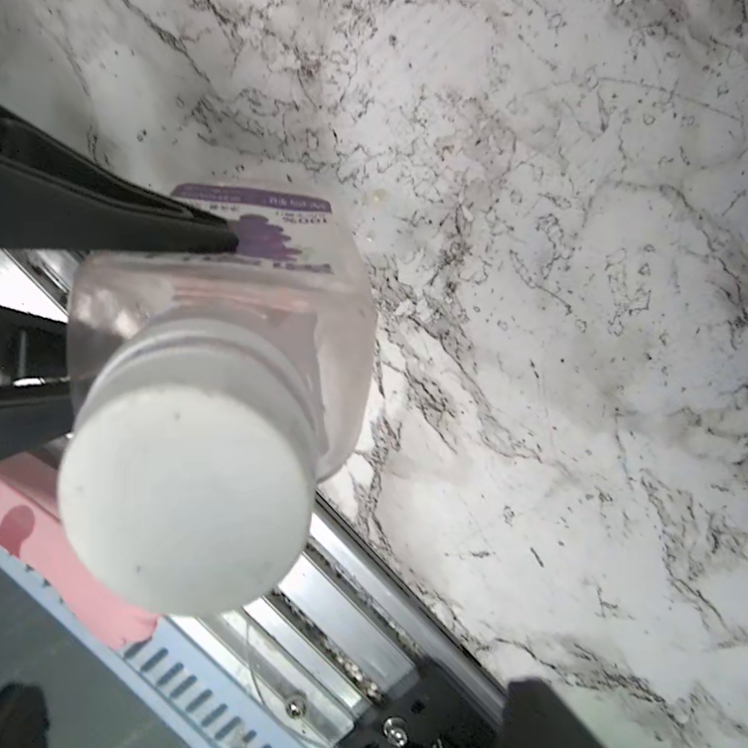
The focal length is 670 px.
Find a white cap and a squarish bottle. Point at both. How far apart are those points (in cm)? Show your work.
White cap: pixel (185, 484), depth ≈ 10.7 cm
Squarish bottle: pixel (219, 348), depth ≈ 10.5 cm
Gap in the image plane ≈ 2.1 cm
Depth gap = 10.7 - 10.5 = 0.2 cm
Total distance = √(gap in the image plane² + depth gap²) = √(2.1² + 0.2²) = 2.1 cm
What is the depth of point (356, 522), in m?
0.322
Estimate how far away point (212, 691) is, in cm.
34.0
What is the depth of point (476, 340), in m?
0.306
